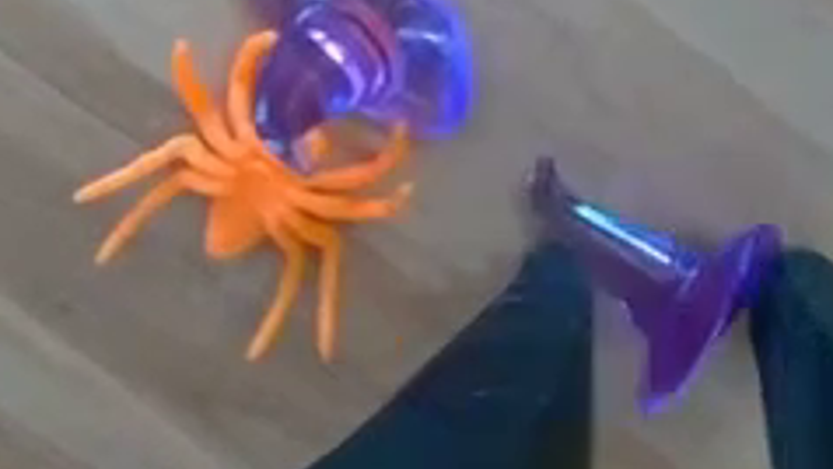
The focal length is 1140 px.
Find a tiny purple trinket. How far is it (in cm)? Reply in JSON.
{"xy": [372, 33], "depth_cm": 10.2}
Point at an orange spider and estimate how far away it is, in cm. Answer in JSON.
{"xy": [278, 204], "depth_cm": 11.3}
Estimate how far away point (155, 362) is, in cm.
12.5
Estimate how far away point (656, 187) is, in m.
0.106
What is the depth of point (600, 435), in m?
0.121
